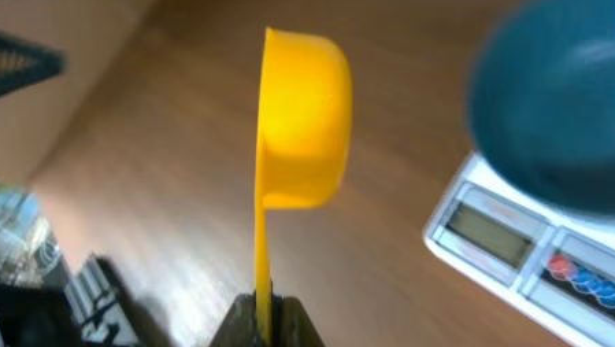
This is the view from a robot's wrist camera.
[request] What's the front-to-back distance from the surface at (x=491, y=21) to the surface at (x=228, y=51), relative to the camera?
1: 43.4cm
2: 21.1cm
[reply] 2
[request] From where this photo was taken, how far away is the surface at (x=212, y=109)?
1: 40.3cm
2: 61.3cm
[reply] 2
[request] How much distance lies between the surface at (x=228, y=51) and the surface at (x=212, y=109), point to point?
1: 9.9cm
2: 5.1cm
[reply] 1
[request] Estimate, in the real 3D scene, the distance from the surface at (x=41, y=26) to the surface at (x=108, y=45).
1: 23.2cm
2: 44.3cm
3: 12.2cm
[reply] 3
